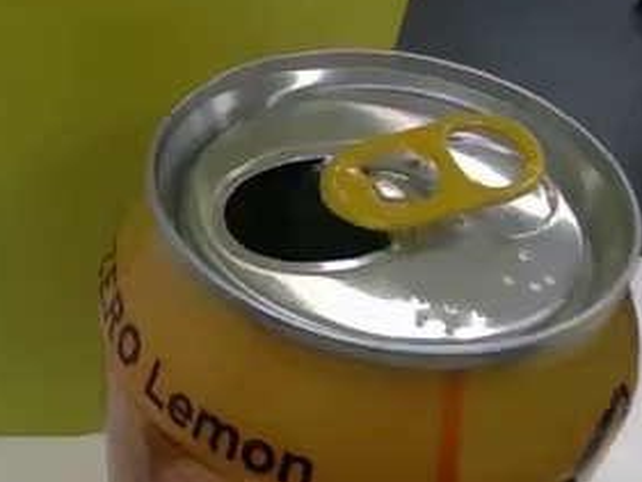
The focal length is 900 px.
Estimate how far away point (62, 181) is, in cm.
16.5
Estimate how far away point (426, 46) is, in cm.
181.8
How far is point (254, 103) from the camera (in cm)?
11.2
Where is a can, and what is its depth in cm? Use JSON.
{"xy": [350, 373], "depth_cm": 8.6}
